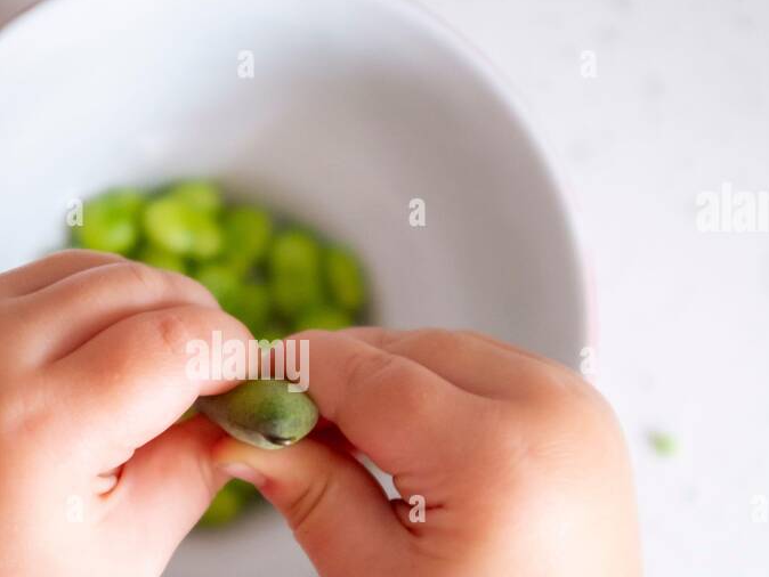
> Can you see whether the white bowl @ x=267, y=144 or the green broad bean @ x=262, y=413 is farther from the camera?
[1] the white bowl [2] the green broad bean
1
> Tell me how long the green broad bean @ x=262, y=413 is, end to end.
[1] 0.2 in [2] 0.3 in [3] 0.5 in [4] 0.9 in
4
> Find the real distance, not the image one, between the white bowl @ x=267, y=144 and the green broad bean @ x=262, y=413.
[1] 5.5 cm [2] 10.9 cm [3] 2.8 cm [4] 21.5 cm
2
